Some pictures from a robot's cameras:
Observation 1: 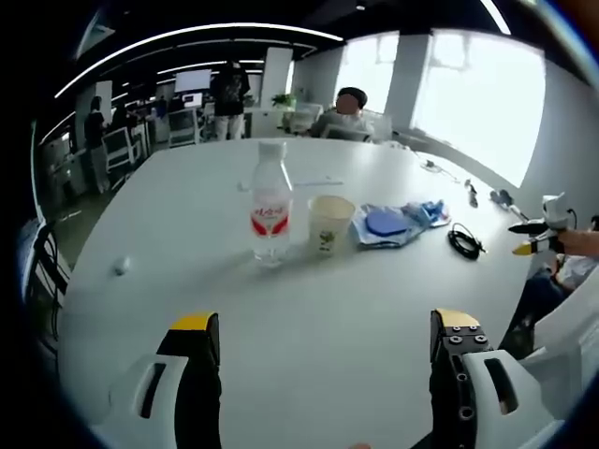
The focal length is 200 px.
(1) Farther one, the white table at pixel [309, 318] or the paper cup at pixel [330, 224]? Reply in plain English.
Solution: The paper cup is the farther one.
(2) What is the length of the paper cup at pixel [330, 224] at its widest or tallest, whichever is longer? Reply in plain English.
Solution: close to 9.4 centimetres
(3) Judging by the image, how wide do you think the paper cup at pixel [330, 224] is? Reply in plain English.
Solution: roughly 5.9 centimetres
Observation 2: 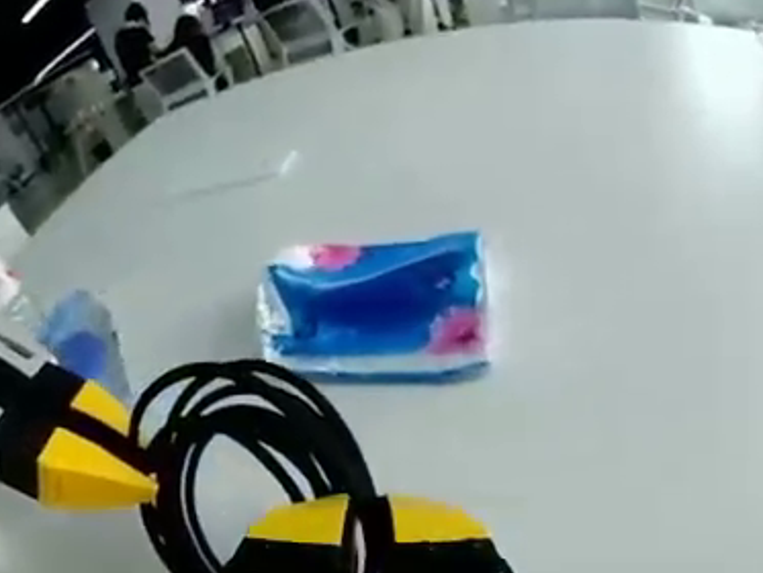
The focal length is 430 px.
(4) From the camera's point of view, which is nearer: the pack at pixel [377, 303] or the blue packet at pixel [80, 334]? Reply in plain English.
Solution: The pack, I think.
